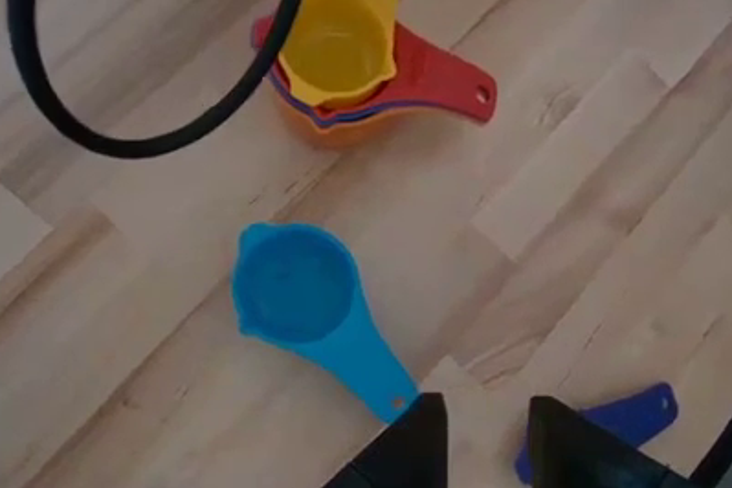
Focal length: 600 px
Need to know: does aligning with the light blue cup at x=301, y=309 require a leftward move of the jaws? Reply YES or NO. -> YES
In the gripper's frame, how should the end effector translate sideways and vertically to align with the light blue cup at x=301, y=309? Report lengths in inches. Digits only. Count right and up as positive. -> -3.8, -2.3
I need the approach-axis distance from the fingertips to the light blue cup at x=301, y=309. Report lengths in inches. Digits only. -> 9.6
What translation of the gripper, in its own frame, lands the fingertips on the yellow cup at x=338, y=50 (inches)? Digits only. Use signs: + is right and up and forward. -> -2.9, 3.5, 11.3
